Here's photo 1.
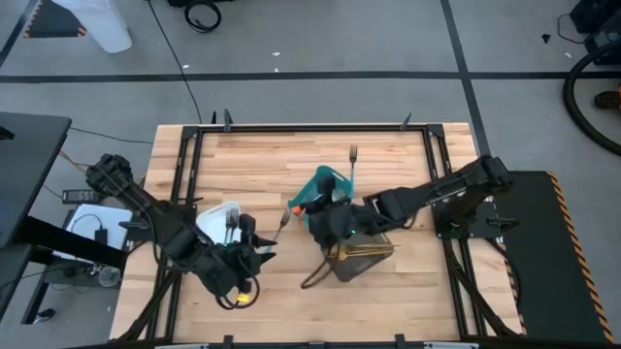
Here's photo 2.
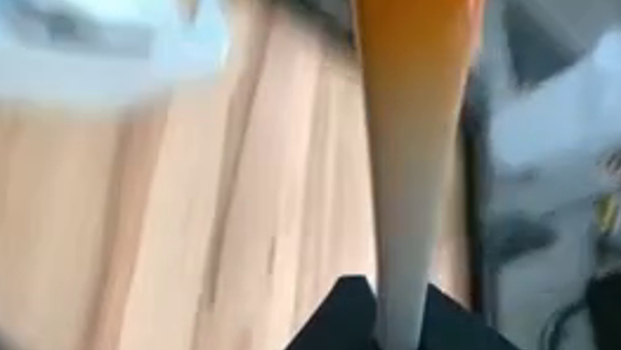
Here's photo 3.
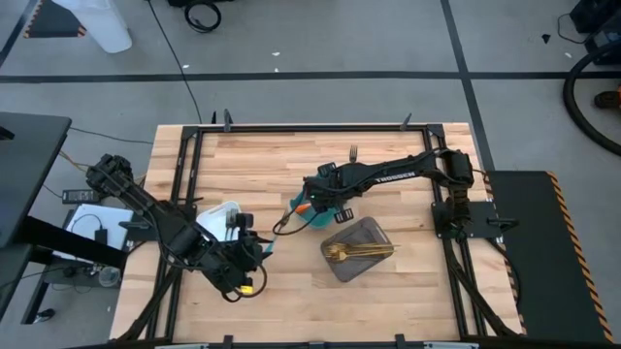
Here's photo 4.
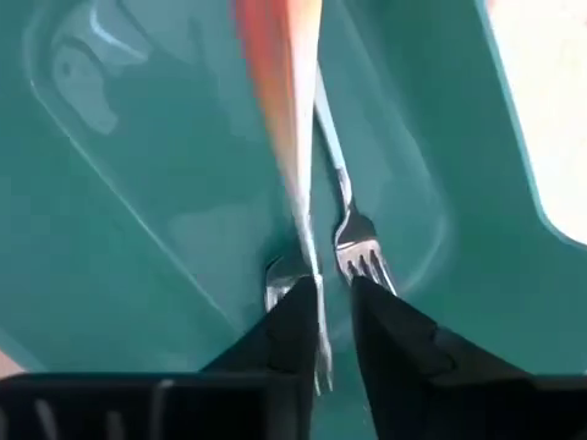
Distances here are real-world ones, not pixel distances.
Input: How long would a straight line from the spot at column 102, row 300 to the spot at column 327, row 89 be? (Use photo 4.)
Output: They're about 0.12 m apart.
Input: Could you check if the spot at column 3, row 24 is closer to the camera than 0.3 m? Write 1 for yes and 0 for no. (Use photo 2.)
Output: 0
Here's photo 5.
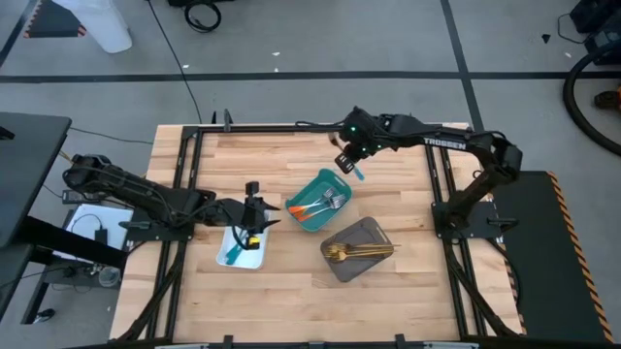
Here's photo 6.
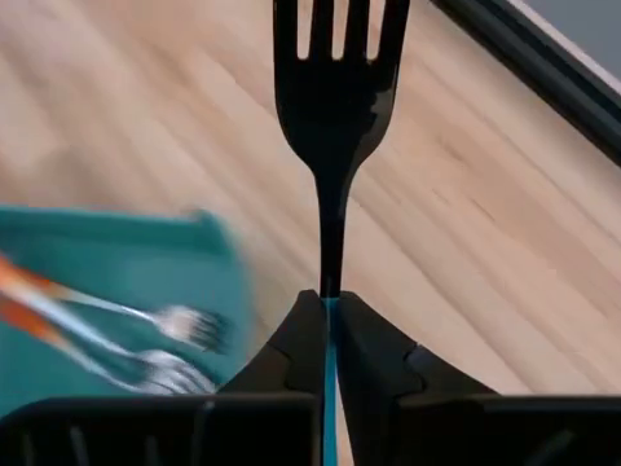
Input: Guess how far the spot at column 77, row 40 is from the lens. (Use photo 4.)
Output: That's 0.13 m.
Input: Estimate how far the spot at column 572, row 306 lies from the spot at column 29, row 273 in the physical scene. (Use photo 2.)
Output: Somewhere around 2.33 m.
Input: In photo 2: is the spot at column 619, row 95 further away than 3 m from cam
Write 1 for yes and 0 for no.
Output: 0
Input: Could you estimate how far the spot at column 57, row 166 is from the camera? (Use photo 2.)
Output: I'd estimate 0.40 m.
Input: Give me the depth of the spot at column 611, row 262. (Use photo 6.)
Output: About 0.25 m.
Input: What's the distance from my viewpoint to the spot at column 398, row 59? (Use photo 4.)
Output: It's about 0.15 m away.
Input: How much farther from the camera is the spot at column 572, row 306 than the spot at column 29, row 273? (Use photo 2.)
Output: Depth difference is 2.08 m.
